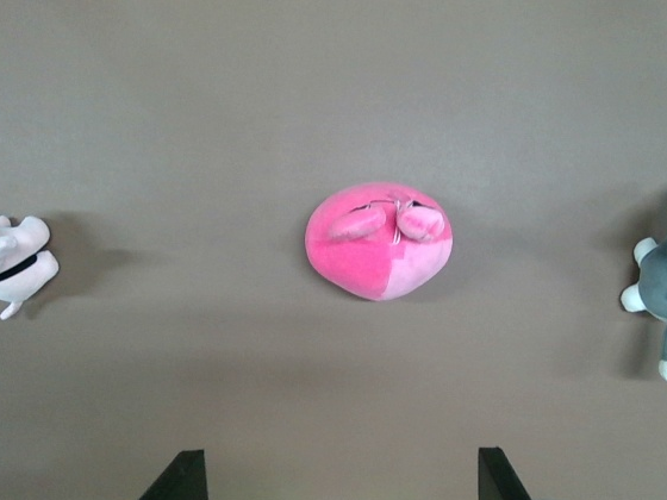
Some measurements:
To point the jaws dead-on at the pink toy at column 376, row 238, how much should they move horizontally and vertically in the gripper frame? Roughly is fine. right by 2 cm, up by 7 cm
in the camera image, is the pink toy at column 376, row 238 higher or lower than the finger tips higher
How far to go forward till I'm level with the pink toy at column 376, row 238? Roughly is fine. about 37 cm
